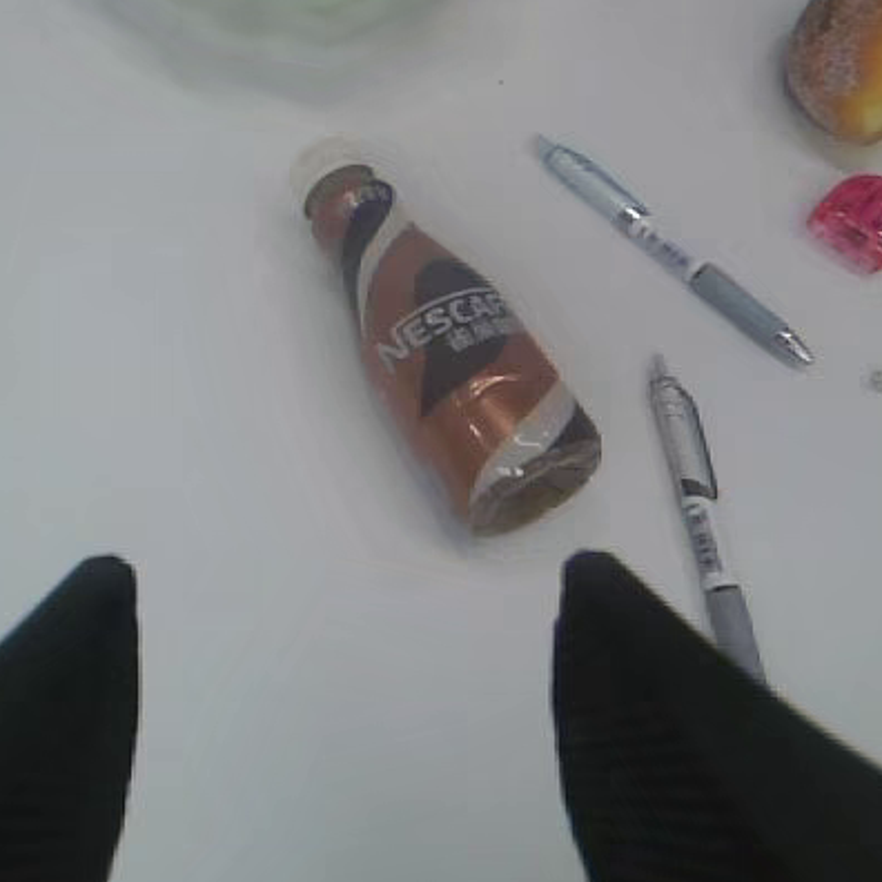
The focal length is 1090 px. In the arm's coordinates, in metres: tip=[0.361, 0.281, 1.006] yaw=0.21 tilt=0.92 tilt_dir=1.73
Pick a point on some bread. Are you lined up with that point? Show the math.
Bread: pixel (871, 41)
Where the gripper would land if lowered straight down: (279, 879)
Error right in the image ≈ 0.238 m
Error up in the image ≈ 0.317 m
Image right, in the arm's axes = (cos(yaw), sin(yaw)) = (cos(0.21), sin(0.21)) = (0.978, 0.208)
Image up, in the arm's axes = (-sin(yaw), cos(yaw)) = (-0.208, 0.978)
Move = error right × image right + error up × image up = 0.238 × (0.978, 0.208) + 0.317 × (-0.208, 0.978) = (0.167, 0.360) m
Target = tip + move = (0.361, 0.281) + (0.167, 0.360) = (0.528, 0.641) m
Length of the move = √(0.167² + 0.360²) = 0.397 m
Lined up (within 0.02 m)? 0.397 ≥ 0.02, so no
